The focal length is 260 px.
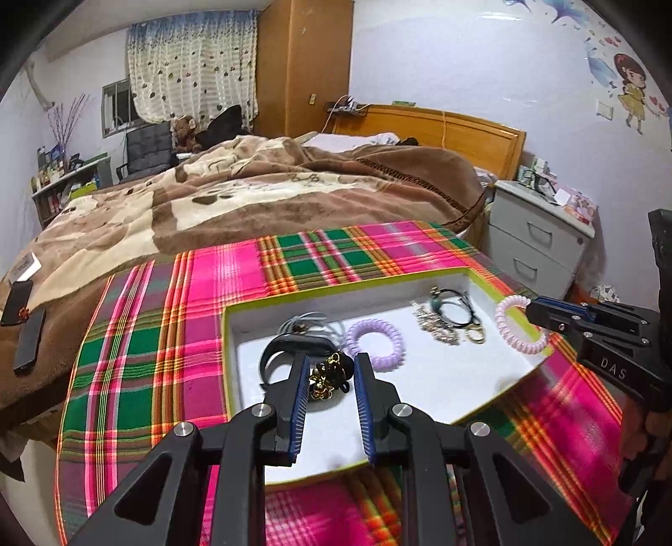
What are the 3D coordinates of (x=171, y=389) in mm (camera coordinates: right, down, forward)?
(-132, 79, 172)

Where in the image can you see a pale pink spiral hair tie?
(521,328)

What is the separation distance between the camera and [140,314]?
23.4 cm

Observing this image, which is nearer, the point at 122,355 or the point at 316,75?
the point at 122,355

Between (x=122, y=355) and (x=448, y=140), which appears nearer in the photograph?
(x=122, y=355)

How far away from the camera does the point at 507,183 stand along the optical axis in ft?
2.26

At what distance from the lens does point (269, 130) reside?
72.86 inches

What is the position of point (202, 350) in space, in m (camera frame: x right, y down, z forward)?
(-0.118, 0.051, 0.209)

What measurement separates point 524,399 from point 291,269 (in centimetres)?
29.8

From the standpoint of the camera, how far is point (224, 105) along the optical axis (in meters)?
1.81

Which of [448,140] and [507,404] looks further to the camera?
[448,140]

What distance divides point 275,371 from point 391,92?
6.212 ft

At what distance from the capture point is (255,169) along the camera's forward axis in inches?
36.27

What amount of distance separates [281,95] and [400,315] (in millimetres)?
2033

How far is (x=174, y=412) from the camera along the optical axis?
156mm

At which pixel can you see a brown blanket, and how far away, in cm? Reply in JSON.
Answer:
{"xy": [252, 198], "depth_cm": 66.4}

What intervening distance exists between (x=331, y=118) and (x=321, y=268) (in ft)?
6.37

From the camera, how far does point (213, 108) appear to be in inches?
70.25

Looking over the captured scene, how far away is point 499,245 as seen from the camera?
78.3 centimetres
